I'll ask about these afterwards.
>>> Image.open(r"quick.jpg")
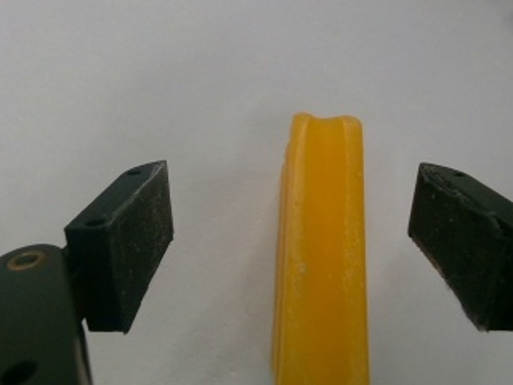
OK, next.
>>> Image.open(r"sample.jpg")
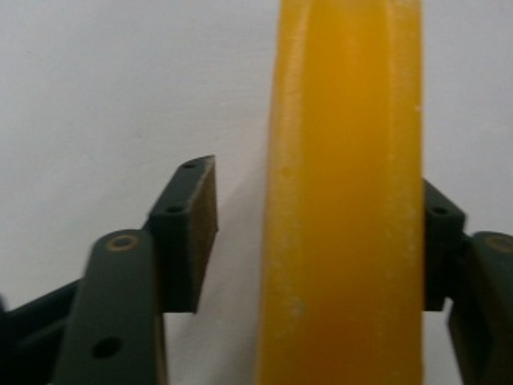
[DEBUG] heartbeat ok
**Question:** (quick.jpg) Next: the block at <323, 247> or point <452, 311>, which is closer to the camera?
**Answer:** block at <323, 247>

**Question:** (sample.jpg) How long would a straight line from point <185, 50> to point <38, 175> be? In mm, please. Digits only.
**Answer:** 74

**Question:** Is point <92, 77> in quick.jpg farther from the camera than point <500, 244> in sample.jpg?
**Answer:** yes

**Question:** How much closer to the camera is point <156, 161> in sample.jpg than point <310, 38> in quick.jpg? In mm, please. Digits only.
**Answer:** 96

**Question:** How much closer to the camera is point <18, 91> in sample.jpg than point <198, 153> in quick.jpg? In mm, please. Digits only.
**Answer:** 69

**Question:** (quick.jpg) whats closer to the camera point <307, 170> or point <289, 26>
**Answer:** point <307, 170>

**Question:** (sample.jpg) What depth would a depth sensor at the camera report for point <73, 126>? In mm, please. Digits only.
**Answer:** 135

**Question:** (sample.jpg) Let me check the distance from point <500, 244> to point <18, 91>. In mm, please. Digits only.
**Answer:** 166

